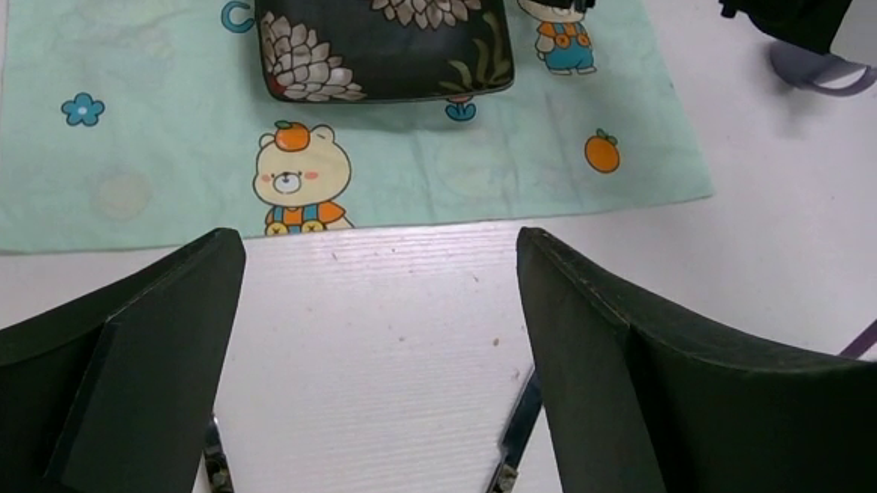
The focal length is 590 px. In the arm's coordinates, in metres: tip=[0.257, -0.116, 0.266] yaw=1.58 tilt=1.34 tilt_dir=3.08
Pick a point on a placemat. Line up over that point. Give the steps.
Placemat: at (145, 136)
Spot straight below the gripper: (281, 365)
Error right in the image ≈ -0.105 m
Error up in the image ≈ 0.147 m
Image right, in the arm's axes = (cos(yaw), sin(yaw)) = (cos(1.58), sin(1.58)) = (-0.009, 1.000)
Image up, in the arm's axes = (-sin(yaw), cos(yaw)) = (-1.000, -0.009)
Move = error right × image right + error up × image up = -0.105 × (-0.009, 1.000) + 0.147 × (-1.000, -0.009) = (-0.146, -0.106) m
Goal = tip + move = (0.257, -0.116) + (-0.146, -0.106) = (0.111, -0.222) m
Distance to move = √((-0.146)² + (-0.106)²) = 0.180 m
Already lined up (within 0.02 m)? 0.180 ≥ 0.02, so no
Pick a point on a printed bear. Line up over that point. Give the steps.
Printed bear: at (302, 166)
Spot straight below the gripper: (281, 365)
Error right in the image ≈ 0.003 m
Error up in the image ≈ 0.138 m
Image right, in the arm's axes = (cos(yaw), sin(yaw)) = (cos(1.58), sin(1.58)) = (-0.009, 1.000)
Image up, in the arm's axes = (-sin(yaw), cos(yaw)) = (-1.000, -0.009)
Move = error right × image right + error up × image up = 0.003 × (-0.009, 1.000) + 0.138 × (-1.000, -0.009) = (-0.138, 0.002) m
Goal = tip + move = (0.257, -0.116) + (-0.138, 0.002) = (0.119, -0.114) m
Distance to move = √((-0.138)² + 0.002²) = 0.138 m
Already lined up (within 0.02 m)? 0.138 ≥ 0.02, so no
